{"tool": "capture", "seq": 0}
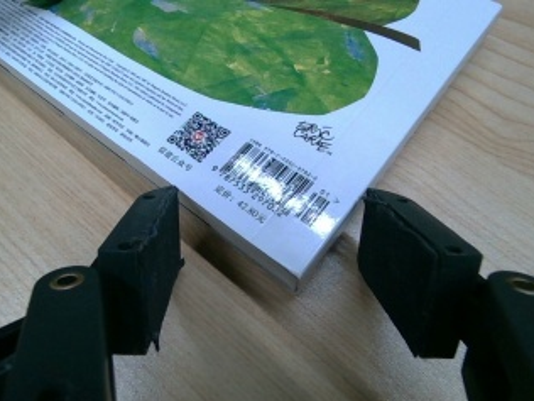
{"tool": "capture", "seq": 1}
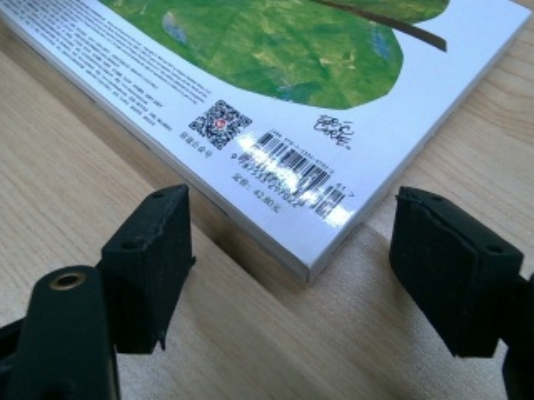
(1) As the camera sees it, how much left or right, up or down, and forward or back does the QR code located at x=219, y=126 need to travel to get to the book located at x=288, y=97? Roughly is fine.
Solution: 0.02 m right / 0.01 m up / 0.00 m forward.
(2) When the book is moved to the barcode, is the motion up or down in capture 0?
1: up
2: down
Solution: 2: down
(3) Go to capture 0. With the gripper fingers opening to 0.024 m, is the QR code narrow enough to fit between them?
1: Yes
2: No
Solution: 1: Yes
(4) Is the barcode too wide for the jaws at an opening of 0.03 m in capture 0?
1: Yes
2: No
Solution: 2: No
